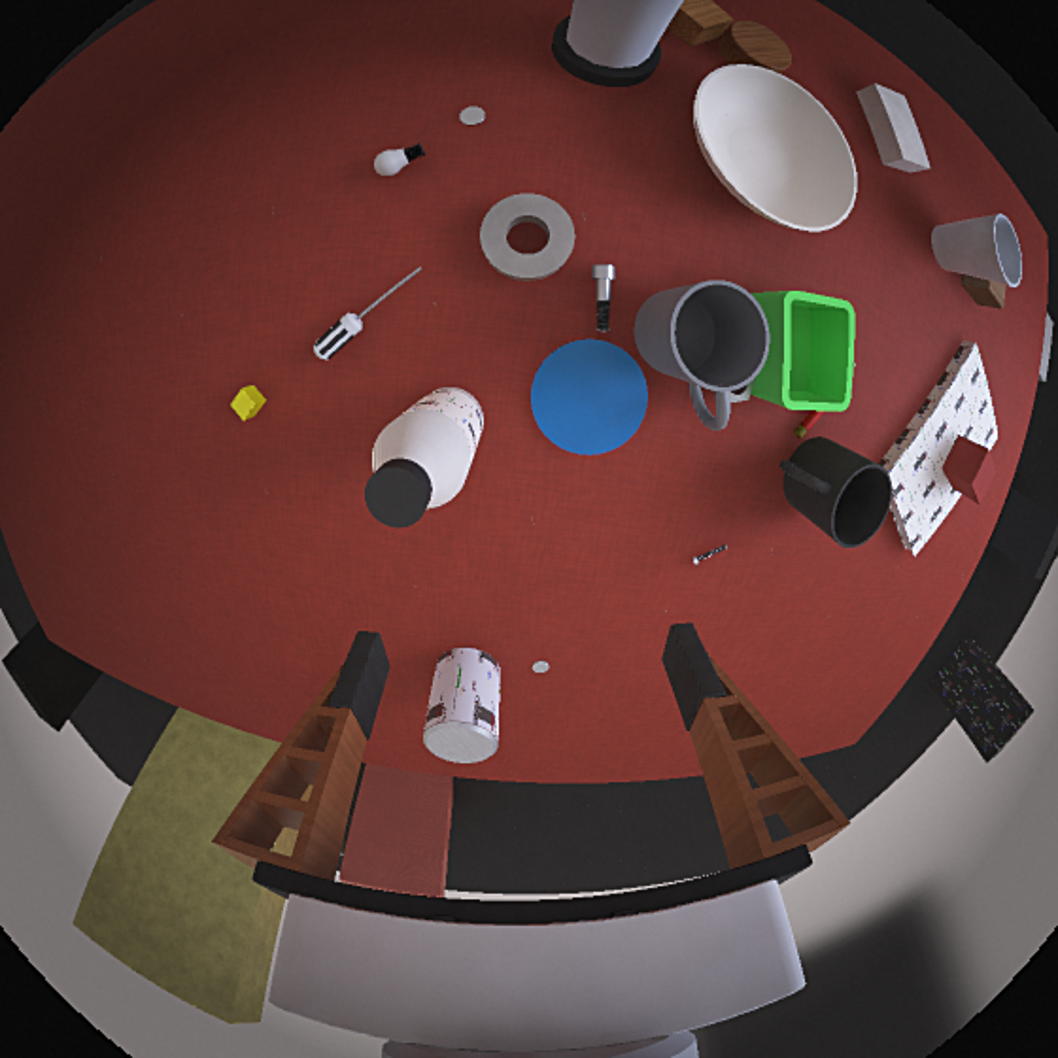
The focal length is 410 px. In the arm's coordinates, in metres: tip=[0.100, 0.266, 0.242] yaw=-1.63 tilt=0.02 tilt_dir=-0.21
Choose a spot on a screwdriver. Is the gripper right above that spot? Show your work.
Screwdriver: pixel (348, 327)
Where the gripper would land: (519, 452)
Error right in the picture ~ -0.131 m
Error up in the picture ~ 0.114 m
Picture right, in the arm's axes = (cos(yaw), sin(yaw)) = (cos(-1.63), sin(-1.63)) = (-0.059, -0.998)
Picture up, in the arm's axes = (-sin(yaw), cos(yaw)) = (0.998, -0.059)
Move = error right * picture right + error up * picture up = -0.131 * (-0.059, -0.998) + 0.114 * (0.998, -0.059) = (0.122, 0.124) m
Target = tip + move = (0.100, 0.266) + (0.122, 0.124) = (0.222, 0.390) m
Length of the move = sqrt(0.122**2 + 0.124**2) = 0.174 m
Lined up (within 0.02 m)? 0.174 >= 0.02, so no
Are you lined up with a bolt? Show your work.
Bolt: pixel (603, 293)
Where the gripper would land: (519, 452)
Error right in the picture ~ 0.064 m
Error up in the picture ~ 0.131 m
Picture right, in the arm's axes = (cos(yaw), sin(yaw)) = (cos(-1.63), sin(-1.63)) = (-0.059, -0.998)
Picture up, in the arm's axes = (-sin(yaw), cos(yaw)) = (0.998, -0.059)
Move = error right * picture right + error up * picture up = 0.064 * (-0.059, -0.998) + 0.131 * (0.998, -0.059) = (0.127, -0.072) m
Target = tip + move = (0.100, 0.266) + (0.127, -0.072) = (0.227, 0.194) m
Length of the move = sqrt(0.127**2 + (-0.072)**2) = 0.146 m
Lined up (within 0.02 m)? 0.146 >= 0.02, so no
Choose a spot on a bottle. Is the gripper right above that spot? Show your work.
Bottle: pixel (427, 450)
Where the gripper would land: (519, 452)
Error right in the picture ~ -0.047 m
Error up in the picture ~ 0.043 m
Picture right, in the arm's axes = (cos(yaw), sin(yaw)) = (cos(-1.63), sin(-1.63)) = (-0.059, -0.998)
Picture up, in the arm's axes = (-sin(yaw), cos(yaw)) = (0.998, -0.059)
Move = error right * picture right + error up * picture up = -0.047 * (-0.059, -0.998) + 0.043 * (0.998, -0.059) = (0.046, 0.044) m
Target = tip + move = (0.100, 0.266) + (0.046, 0.044) = (0.146, 0.310) m
Length of the move = sqrt(0.046**2 + 0.044**2) = 0.064 m
Lined up (within 0.02 m)? 0.064 >= 0.02, so no
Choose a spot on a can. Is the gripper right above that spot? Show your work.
Can: pixel (463, 707)
Where the gripper would land: (519, 452)
Error right in the picture ~ -0.059 m
Error up in the picture ~ -0.215 m
Picture right, in the arm's axes = (cos(yaw), sin(yaw)) = (cos(-1.63), sin(-1.63)) = (-0.059, -0.998)
Picture up, in the arm's axes = (-sin(yaw), cos(yaw)) = (0.998, -0.059)
Move = error right * picture right + error up * picture up = -0.059 * (-0.059, -0.998) + (-0.215) * (0.998, -0.059) = (-0.211, 0.072) m
Target = tip + move = (0.100, 0.266) + (-0.211, 0.072) = (-0.111, 0.338) m
Length of the move = sqrt((-0.211)**2 + 0.072**2) = 0.223 m
Lined up (within 0.02 m)? 0.223 >= 0.02, so no
